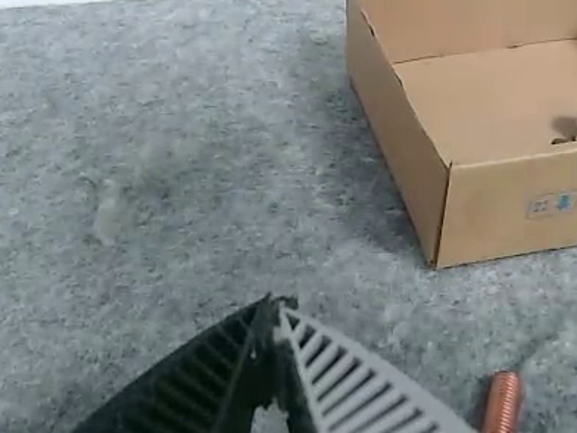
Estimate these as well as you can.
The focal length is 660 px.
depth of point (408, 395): 0.099 m
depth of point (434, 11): 0.336 m
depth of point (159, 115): 0.341 m
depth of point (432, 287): 0.247 m
